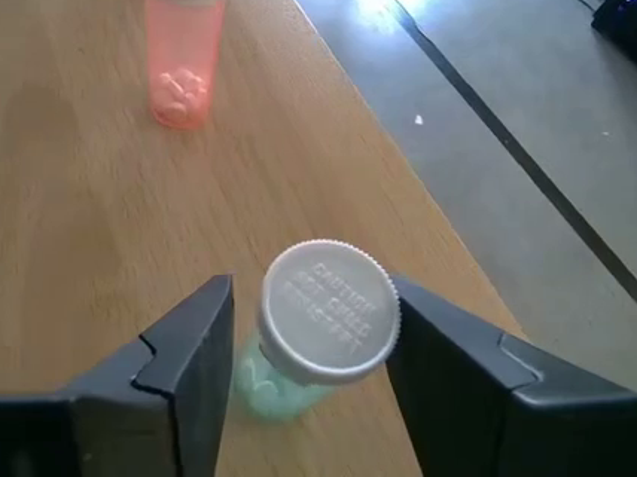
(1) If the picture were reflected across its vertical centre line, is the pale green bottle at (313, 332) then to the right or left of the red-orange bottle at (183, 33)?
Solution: Left
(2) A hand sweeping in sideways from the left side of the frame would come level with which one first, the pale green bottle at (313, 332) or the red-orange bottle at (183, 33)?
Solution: The red-orange bottle
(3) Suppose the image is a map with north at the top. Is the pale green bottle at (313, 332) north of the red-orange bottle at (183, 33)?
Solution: No
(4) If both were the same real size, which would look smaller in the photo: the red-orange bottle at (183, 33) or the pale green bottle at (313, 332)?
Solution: The red-orange bottle
